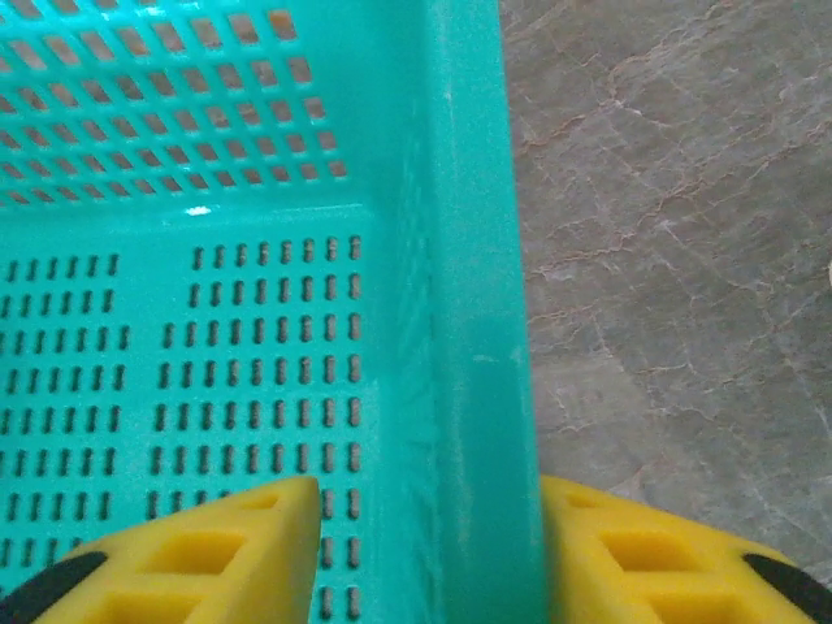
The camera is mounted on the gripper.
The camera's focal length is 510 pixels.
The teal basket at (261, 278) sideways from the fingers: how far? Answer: 6.1 centimeters to the left
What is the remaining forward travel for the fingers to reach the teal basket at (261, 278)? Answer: 10.9 centimeters
